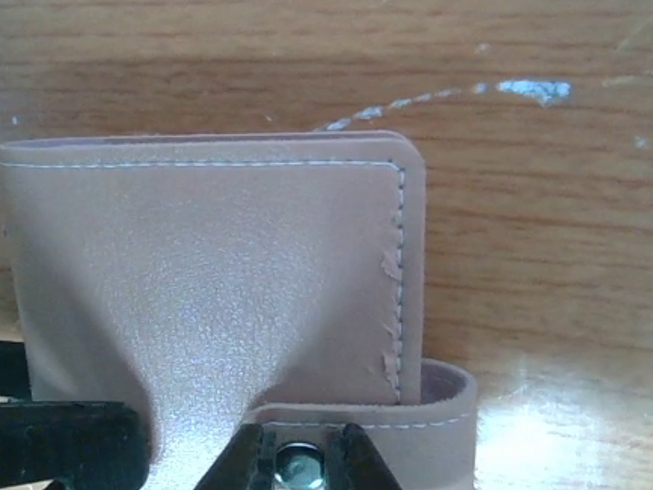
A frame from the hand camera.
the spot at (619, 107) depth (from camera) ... 92 millimeters
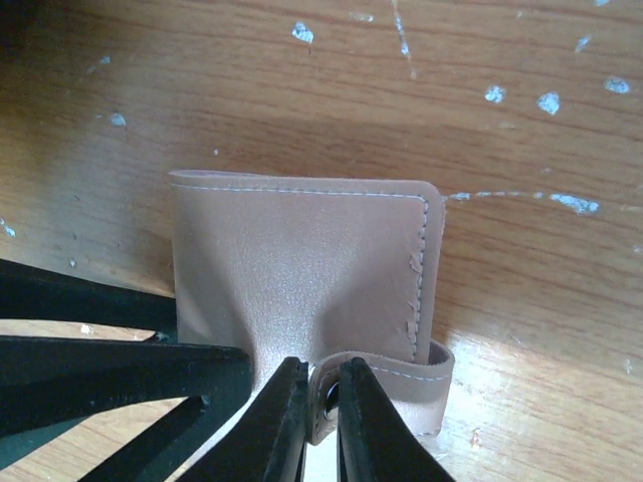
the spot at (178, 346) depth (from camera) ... 94 millimeters
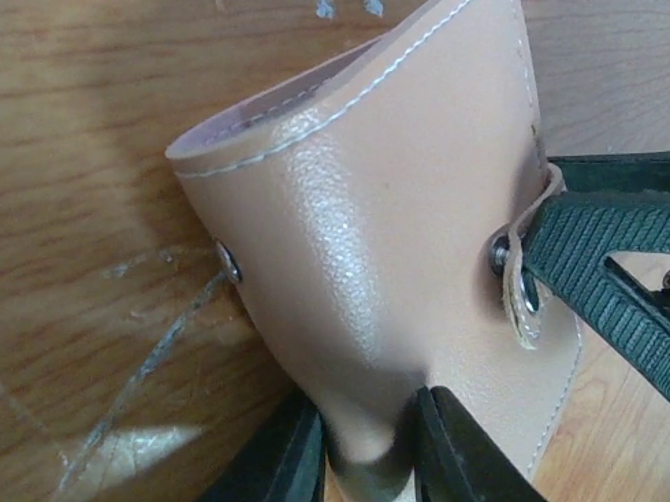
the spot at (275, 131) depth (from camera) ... 66 millimeters
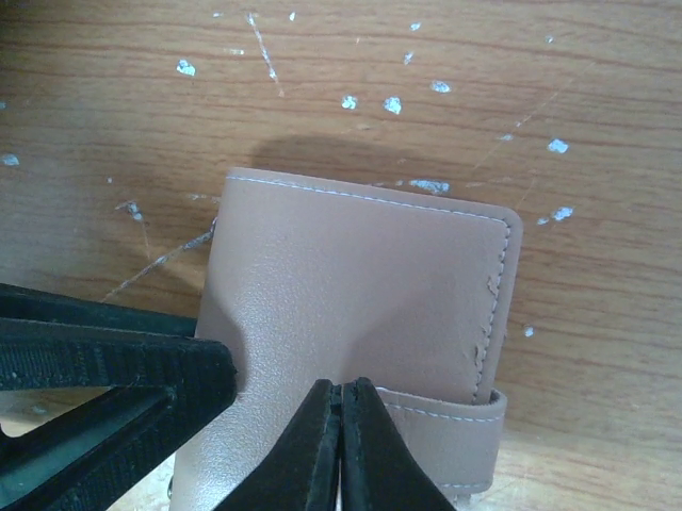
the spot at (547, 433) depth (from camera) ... 111 millimeters
